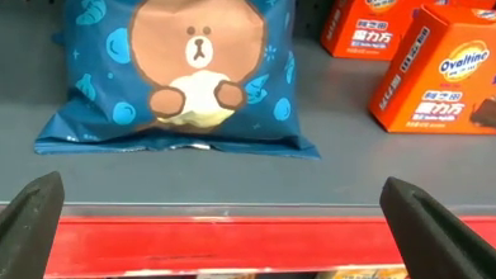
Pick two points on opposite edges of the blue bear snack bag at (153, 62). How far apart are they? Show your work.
Physical size ≈ 16.9 cm
Edges: (66, 61), (294, 64)
Size in pixels = √((294 - 66)² + (64 - 61)²) = 228 px
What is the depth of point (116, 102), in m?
0.28
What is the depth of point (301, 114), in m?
0.39
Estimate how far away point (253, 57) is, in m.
0.30
